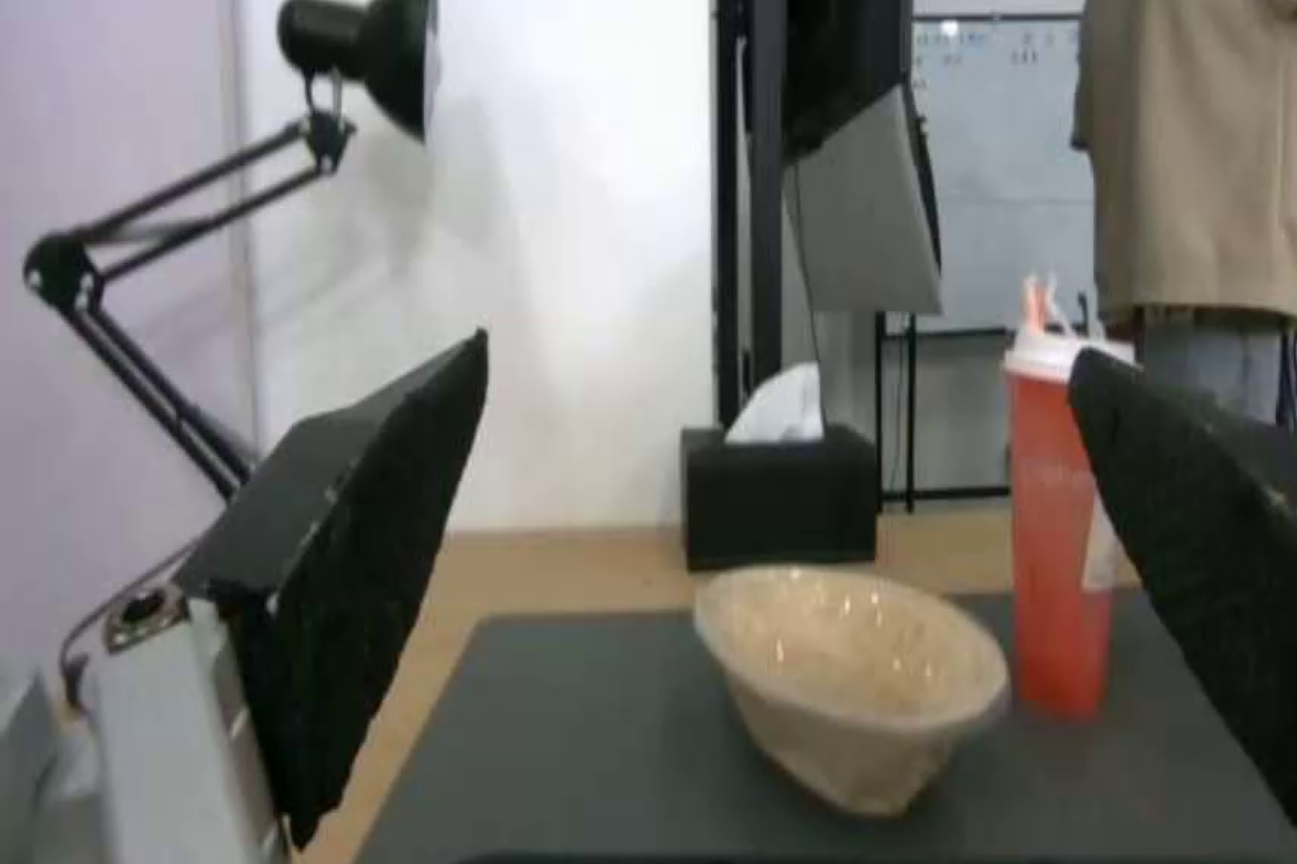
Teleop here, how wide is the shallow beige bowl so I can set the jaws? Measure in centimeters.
17.5
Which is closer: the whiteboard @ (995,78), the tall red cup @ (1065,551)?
tall red cup
